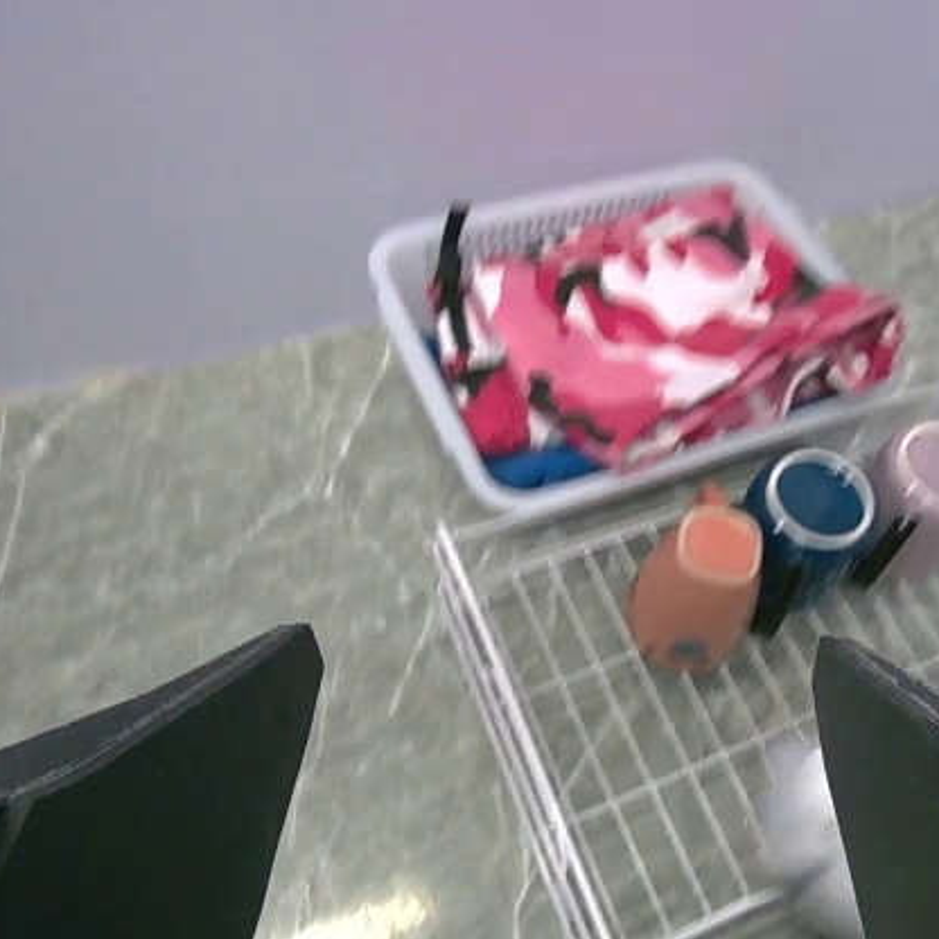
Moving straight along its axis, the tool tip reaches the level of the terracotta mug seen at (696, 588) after 23.0 cm.
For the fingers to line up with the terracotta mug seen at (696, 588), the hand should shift 5.9 cm right.
